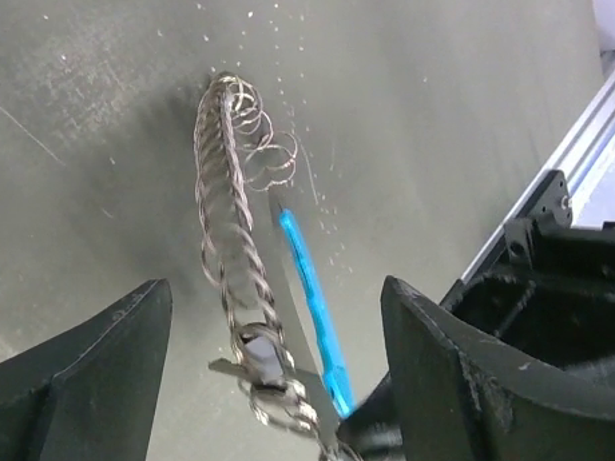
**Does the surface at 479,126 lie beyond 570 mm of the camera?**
no

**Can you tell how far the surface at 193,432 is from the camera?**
28.5 cm

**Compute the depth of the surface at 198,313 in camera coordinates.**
27.6 cm

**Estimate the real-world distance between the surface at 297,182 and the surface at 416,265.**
14.1 cm

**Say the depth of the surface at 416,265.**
40.4 cm

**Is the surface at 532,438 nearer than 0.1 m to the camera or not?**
yes

